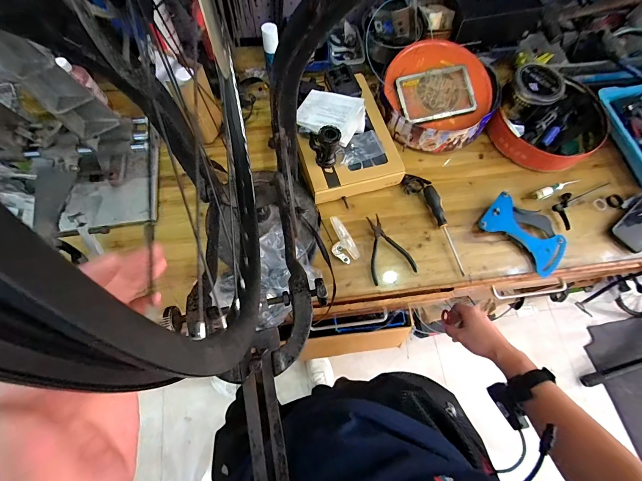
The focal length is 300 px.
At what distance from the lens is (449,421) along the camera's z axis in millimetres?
386

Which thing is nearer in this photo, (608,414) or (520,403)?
(520,403)

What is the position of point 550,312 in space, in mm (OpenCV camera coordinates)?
(1133, 356, 1494)

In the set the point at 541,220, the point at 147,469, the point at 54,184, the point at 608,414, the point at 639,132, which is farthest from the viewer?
the point at 608,414

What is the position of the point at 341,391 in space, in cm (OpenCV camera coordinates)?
(2.9, 21.5, 43.2)

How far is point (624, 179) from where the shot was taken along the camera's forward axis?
2.654ft

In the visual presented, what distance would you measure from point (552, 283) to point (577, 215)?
0.23 meters

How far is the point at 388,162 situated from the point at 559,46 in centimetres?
63.4

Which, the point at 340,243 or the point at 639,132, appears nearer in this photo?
the point at 340,243

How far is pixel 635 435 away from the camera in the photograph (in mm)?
1404

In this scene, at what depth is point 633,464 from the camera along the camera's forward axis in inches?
14.23

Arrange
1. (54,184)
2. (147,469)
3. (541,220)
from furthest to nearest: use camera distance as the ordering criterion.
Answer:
(147,469), (541,220), (54,184)

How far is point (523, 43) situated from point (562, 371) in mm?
1496

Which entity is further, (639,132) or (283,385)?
(283,385)

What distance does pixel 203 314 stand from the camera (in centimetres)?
28.7

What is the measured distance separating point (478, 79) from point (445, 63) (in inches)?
3.77

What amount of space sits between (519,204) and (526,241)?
115mm

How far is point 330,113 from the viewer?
26.89 inches

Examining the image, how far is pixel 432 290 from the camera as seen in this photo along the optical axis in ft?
2.33

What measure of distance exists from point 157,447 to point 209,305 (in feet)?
4.20

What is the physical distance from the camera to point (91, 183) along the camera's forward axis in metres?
0.71

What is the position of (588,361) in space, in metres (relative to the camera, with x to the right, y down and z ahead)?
(1.295, 0.587, 1.467)

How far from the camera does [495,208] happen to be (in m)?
0.72
